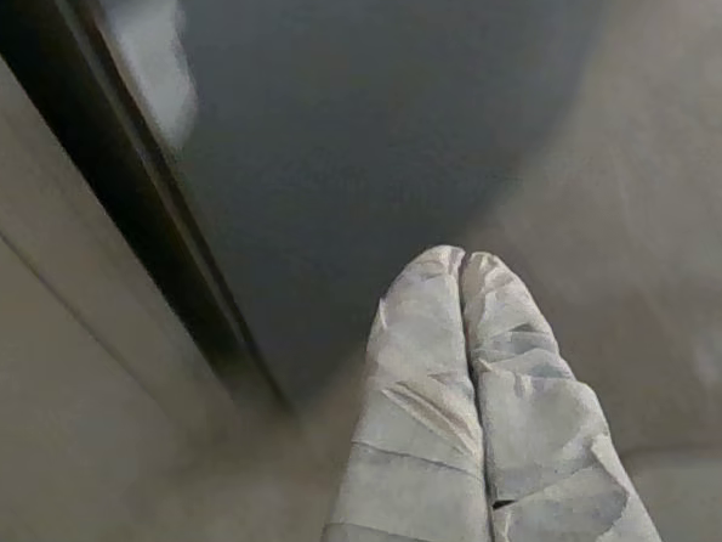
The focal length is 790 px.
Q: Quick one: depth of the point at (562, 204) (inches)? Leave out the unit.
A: 42.3
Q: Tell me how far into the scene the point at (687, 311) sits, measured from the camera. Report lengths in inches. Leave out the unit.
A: 39.2
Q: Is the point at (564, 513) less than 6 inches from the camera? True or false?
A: true
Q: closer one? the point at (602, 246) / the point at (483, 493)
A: point at (483, 493)
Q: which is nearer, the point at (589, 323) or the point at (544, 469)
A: point at (544, 469)
